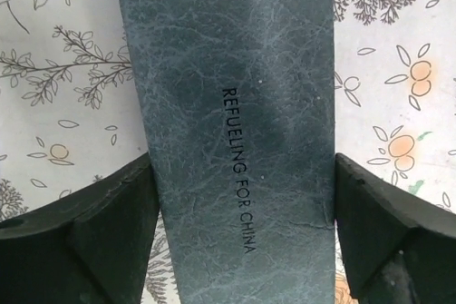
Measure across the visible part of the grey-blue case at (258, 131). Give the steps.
Actual size ~ 6.4 cm
Edge pixels: (147, 138), (334, 127)
Size in pixels = sqrt((334 - 147)**2 + (138 - 127)**2) = 187 px
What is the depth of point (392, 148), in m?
0.168
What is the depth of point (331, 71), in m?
0.117
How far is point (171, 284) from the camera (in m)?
0.184
